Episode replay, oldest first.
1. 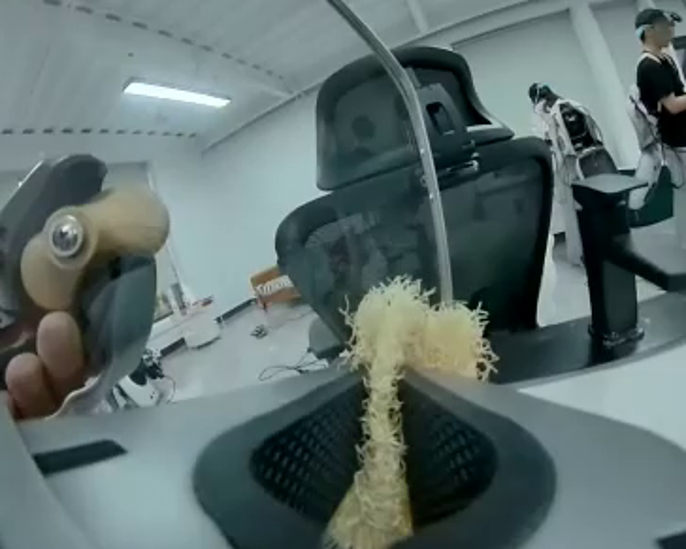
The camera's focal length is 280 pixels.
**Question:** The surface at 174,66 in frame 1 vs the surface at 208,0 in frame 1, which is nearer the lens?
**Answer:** The surface at 208,0 in frame 1.

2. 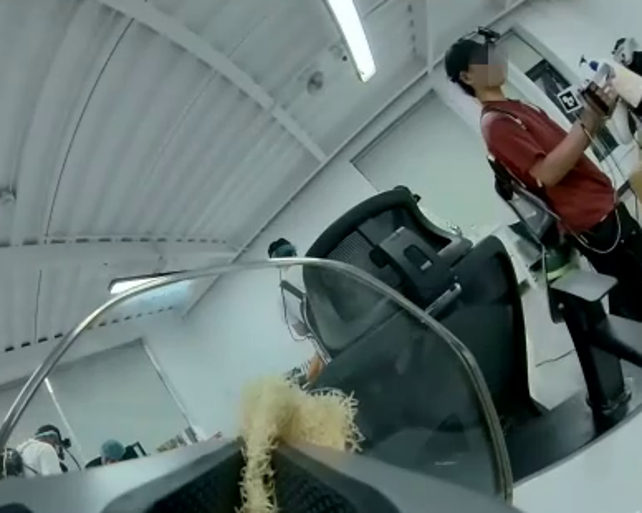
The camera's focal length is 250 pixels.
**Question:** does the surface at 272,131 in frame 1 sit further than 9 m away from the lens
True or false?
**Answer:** False.

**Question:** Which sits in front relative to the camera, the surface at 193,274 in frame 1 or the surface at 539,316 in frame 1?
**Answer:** The surface at 539,316 in frame 1.

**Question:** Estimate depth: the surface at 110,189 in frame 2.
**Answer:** 1.68 m.

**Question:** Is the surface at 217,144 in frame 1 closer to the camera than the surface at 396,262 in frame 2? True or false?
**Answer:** False.

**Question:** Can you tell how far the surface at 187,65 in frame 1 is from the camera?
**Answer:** 2.09 m.

